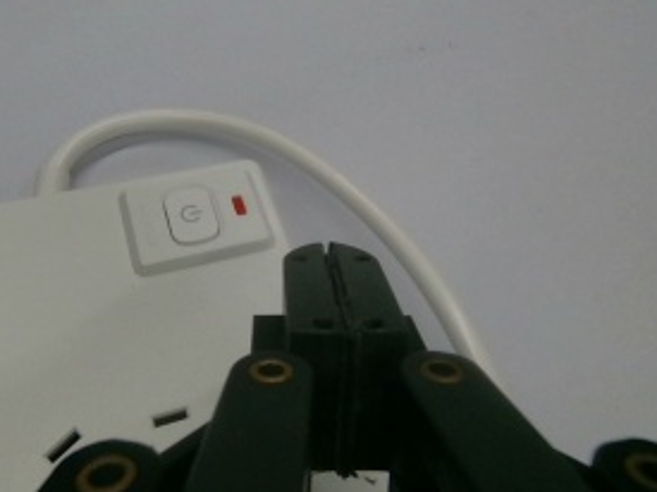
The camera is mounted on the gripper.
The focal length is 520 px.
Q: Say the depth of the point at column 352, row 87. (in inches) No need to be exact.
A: Roughly 9 inches from the viewpoint.
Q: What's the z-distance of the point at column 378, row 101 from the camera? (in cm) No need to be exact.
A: About 22 centimeters.
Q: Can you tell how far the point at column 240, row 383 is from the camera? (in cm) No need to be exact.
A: The camera is 7 centimeters from the point at column 240, row 383.
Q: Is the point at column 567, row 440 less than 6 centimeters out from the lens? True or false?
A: False.
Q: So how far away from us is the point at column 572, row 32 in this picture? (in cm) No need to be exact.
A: Maybe 27 centimeters.
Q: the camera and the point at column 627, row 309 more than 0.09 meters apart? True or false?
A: True.
